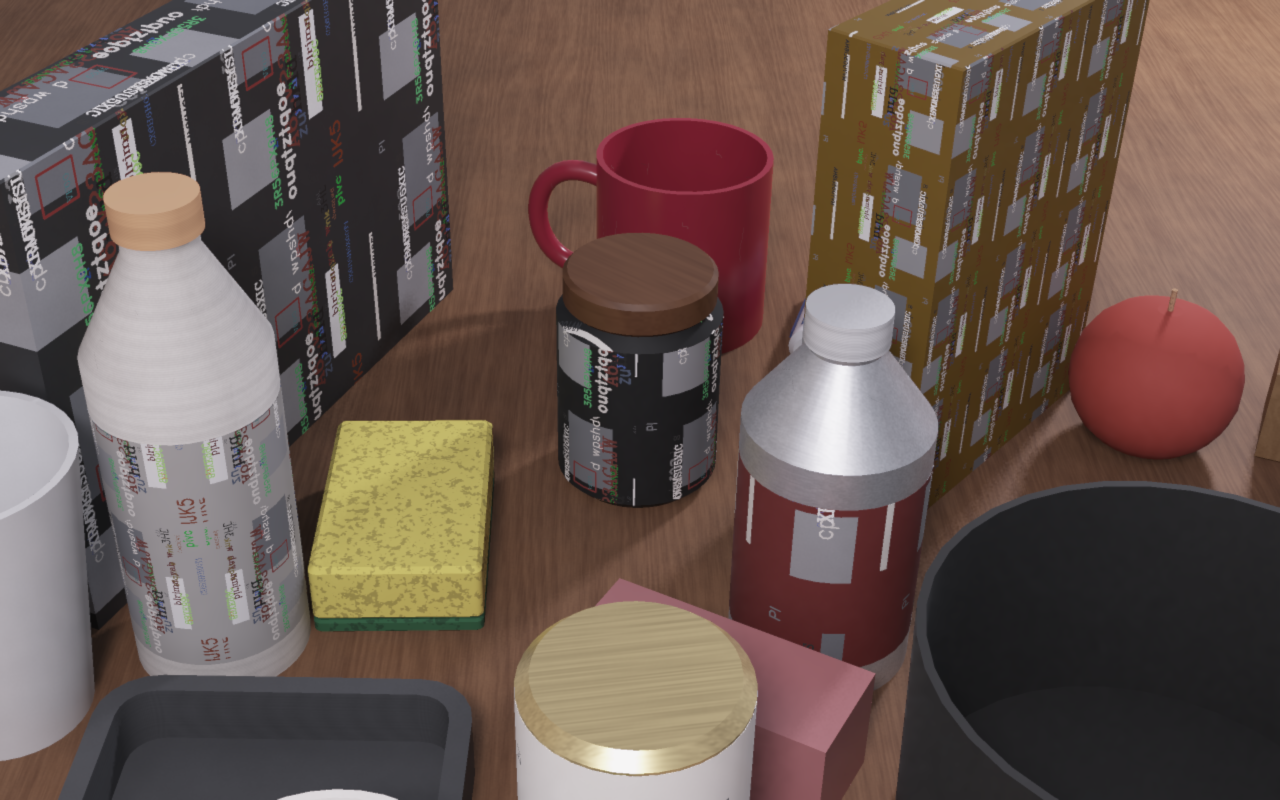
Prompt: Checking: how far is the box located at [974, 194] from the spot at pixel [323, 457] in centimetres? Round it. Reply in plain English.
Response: The distance from the box located at [974, 194] to the spot at pixel [323, 457] is 31 cm.

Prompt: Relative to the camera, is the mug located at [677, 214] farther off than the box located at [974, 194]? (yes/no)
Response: Yes

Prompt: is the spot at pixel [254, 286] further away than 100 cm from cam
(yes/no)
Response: No

